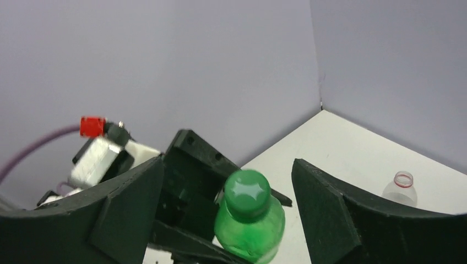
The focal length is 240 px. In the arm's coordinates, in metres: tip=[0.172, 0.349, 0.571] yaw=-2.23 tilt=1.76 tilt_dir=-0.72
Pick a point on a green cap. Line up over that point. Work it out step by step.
Green cap: at (248, 192)
Spot straight below the gripper: (234, 176)
Error right in the image ≈ 0.007 m
Error up in the image ≈ -0.012 m
Image right, in the arm's axes = (cos(yaw), sin(yaw)) = (cos(-2.23), sin(-2.23)) = (-0.612, -0.790)
Image up, in the arm's axes = (-sin(yaw), cos(yaw)) = (0.790, -0.612)
Move = error right * image right + error up * image up = 0.007 * (-0.612, -0.790) + (-0.012) * (0.790, -0.612) = (-0.014, 0.002) m
Goal = tip + move = (0.172, 0.349) + (-0.014, 0.002) = (0.158, 0.351) m
Length of the move = sqrt((-0.014)^2 + 0.002^2) = 0.014 m
Already lined up (within 0.02 m)? 0.014 < 0.02, so yes
